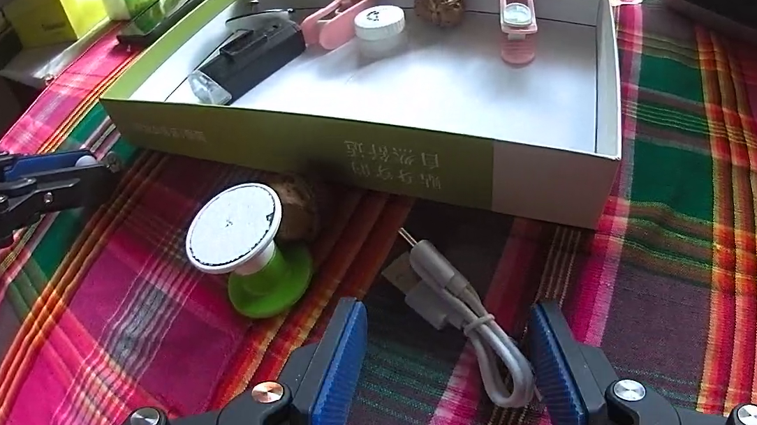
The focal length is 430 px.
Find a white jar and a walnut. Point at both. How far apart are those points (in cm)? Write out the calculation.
White jar: at (378, 27), depth ~ 20.4 cm
Walnut: at (440, 1), depth ~ 21.1 cm
Difference in the image plane ~ 3.6 cm
Depth difference = 21.1 - 20.4 = 0.7 cm
Total distance = sqrt(difference in the image plane**2 + depth difference**2) = sqrt(3.6**2 + 0.7**2) = 3.7 cm
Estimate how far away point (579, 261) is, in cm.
13.8
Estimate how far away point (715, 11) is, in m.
0.212
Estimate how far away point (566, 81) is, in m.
0.194
